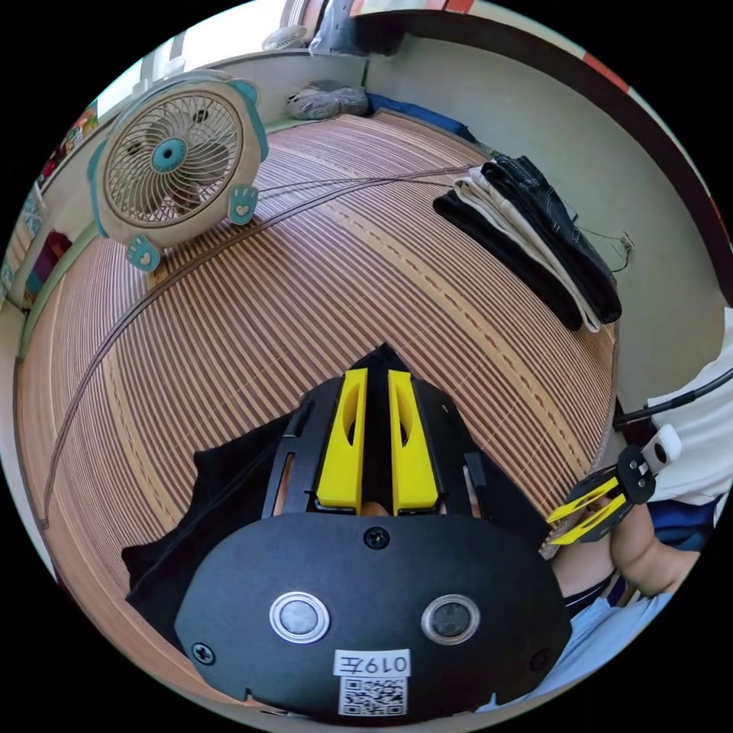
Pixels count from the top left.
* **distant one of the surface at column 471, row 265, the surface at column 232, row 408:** surface at column 471, row 265
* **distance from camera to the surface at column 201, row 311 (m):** 0.257
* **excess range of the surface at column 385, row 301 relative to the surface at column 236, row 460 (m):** 0.101
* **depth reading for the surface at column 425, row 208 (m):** 0.402
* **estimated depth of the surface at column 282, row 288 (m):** 0.286
